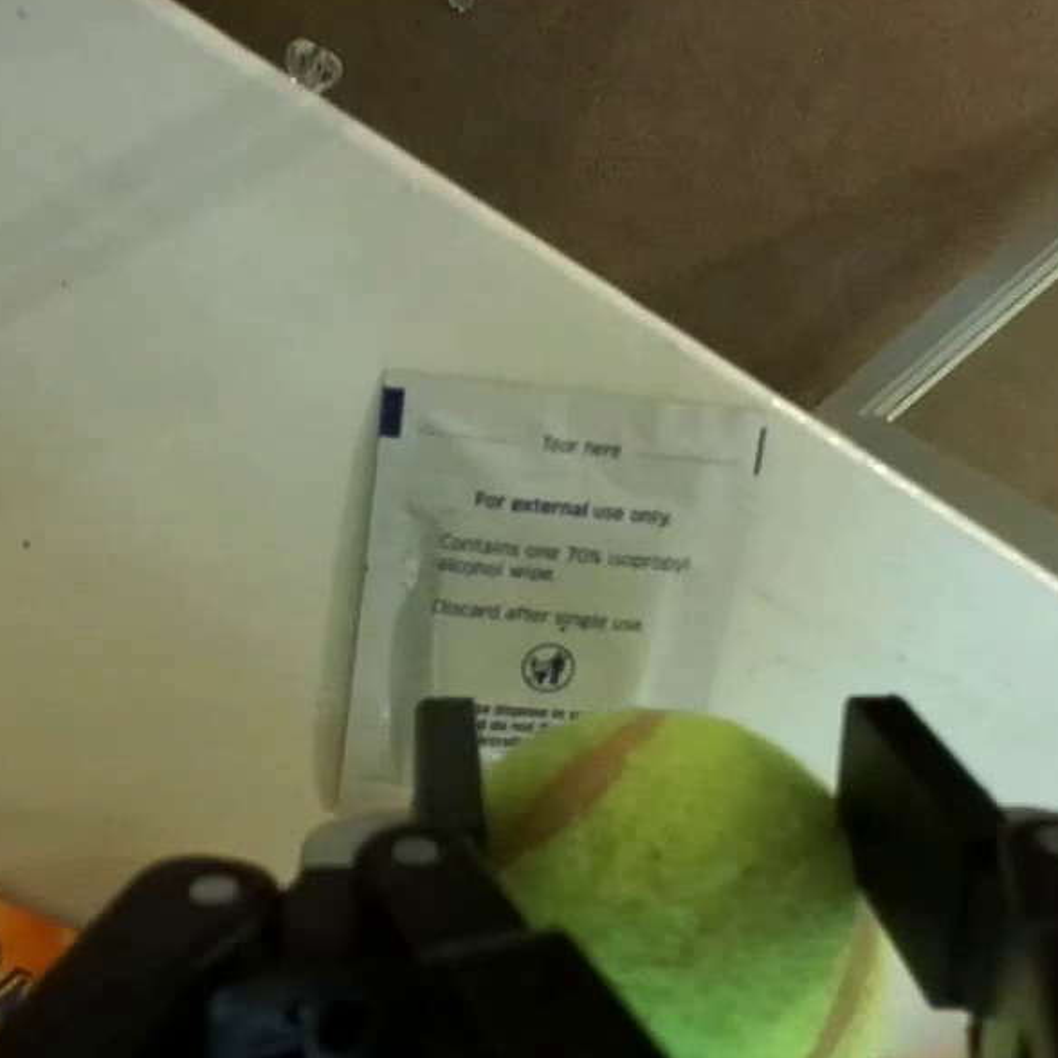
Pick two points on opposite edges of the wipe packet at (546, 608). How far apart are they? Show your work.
Real size ≈ 6.2 cm
Endpoints: (362, 589), (721, 627)
Apparent size = √((721 − 362)² + (627 − 589)²) = 361 px
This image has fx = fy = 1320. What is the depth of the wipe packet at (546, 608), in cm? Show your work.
Depth = focal length × real size ÷ apparent size = 1320 × 6.2 ÷ 361 = 22.7 cm
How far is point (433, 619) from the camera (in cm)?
22.1
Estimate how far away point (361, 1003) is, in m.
0.118
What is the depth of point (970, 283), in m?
1.210
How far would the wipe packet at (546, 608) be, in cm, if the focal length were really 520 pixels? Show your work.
Depth = focal length × real size ÷ apparent size = 520 × 6.2 ÷ 361 = 8.9 cm
